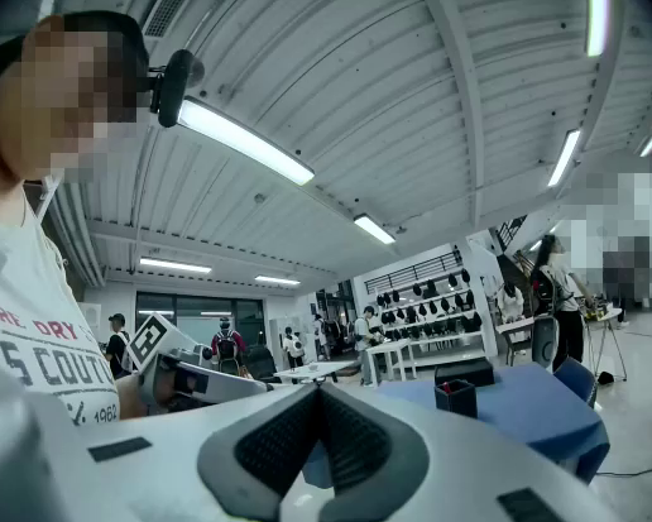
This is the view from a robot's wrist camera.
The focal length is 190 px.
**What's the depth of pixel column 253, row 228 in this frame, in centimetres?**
Approx. 272.0 centimetres.

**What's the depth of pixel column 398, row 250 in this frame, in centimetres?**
Approx. 431.5 centimetres.

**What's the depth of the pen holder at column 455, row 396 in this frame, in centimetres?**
Approx. 35.1 centimetres.

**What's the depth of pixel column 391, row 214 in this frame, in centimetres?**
Approx. 306.0 centimetres.

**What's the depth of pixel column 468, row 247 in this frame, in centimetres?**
Approx. 343.7 centimetres.

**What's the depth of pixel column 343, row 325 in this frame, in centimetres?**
Approx. 469.1 centimetres.

